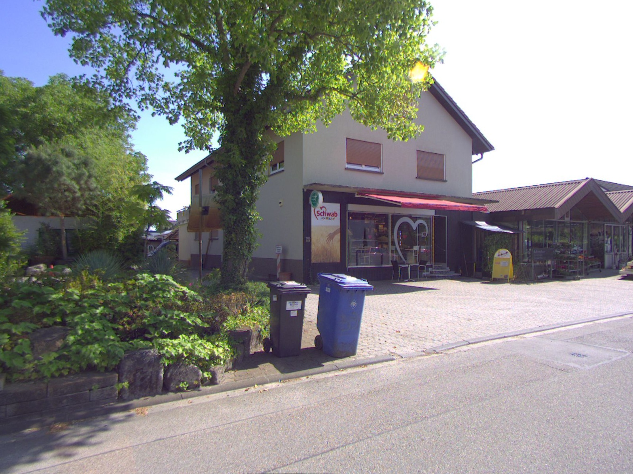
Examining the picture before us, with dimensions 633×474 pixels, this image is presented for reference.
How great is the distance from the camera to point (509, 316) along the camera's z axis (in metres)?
8.76

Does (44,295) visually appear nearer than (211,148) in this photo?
Yes

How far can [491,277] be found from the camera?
58.0 ft

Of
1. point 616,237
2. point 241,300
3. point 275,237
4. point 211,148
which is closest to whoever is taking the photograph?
point 241,300

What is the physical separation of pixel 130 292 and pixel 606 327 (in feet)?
27.4

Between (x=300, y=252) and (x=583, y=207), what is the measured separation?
56.4ft

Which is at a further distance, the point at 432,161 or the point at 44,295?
the point at 432,161

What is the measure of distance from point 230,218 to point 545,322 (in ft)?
22.0

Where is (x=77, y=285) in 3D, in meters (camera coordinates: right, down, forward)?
(-3.01, 0.59, 4.74)

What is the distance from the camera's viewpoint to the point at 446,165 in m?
19.3

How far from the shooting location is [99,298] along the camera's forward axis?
4687 mm

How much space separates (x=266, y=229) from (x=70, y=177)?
8.51 m

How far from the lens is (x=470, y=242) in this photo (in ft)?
66.5

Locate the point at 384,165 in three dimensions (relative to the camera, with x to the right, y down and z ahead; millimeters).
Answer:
(2929, -2982, 17167)

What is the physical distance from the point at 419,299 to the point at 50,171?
15.2 meters

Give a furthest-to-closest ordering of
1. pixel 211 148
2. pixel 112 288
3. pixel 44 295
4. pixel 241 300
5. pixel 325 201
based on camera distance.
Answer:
1. pixel 325 201
2. pixel 211 148
3. pixel 241 300
4. pixel 112 288
5. pixel 44 295

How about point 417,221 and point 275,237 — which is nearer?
point 275,237

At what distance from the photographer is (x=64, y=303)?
15.1 ft

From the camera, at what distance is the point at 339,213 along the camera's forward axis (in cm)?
1583

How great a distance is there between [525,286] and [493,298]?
3741 mm

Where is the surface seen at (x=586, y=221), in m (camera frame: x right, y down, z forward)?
(18.77, -1.08, 28.33)

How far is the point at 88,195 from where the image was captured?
17.5 metres

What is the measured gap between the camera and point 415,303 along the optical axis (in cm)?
1034
